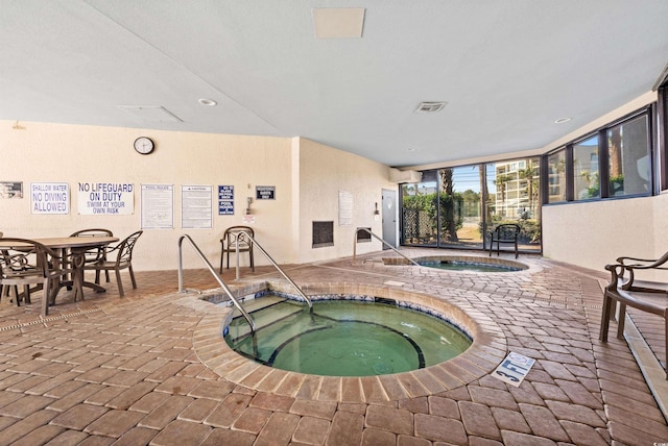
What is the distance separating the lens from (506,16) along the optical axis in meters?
2.08

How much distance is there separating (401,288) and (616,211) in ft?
12.1

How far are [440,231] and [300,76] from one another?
6542 millimetres

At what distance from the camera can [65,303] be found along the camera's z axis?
2.92 metres

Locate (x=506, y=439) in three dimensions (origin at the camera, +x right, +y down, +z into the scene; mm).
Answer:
(717, 899, 1080)

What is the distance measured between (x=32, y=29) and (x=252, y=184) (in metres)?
3.33

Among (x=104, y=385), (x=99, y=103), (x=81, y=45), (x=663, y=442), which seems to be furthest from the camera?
(x=99, y=103)

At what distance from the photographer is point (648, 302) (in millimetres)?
1472

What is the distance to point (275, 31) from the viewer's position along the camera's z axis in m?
2.26

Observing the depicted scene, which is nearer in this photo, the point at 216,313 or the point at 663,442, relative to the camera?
the point at 663,442

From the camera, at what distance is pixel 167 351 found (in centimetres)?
182

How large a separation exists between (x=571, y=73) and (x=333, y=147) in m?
4.15

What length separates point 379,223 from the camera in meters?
7.76

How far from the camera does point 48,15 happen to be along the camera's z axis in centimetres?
209

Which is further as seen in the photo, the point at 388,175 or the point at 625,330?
the point at 388,175

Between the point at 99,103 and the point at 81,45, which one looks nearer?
the point at 81,45

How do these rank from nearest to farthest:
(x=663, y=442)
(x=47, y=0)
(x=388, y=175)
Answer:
(x=663, y=442)
(x=47, y=0)
(x=388, y=175)

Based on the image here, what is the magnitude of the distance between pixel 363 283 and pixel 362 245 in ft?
11.5

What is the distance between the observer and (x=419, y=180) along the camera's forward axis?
26.6 feet

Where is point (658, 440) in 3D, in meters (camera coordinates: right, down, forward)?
(1.34, 0.90, 1.07)

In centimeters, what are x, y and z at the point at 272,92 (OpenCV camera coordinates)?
(-79, -170, 338)

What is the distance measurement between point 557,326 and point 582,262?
3.81m

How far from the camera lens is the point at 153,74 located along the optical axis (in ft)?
9.63
